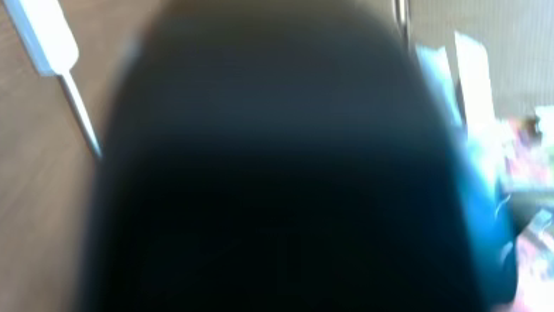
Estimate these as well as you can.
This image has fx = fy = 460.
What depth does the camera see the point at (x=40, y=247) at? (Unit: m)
0.501 m
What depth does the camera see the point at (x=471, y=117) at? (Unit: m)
0.931 m
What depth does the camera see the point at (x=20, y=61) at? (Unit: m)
0.486 m
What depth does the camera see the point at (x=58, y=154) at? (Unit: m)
0.542 m
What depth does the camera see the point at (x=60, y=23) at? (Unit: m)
0.521 m
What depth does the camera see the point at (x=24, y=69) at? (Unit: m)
0.493 m
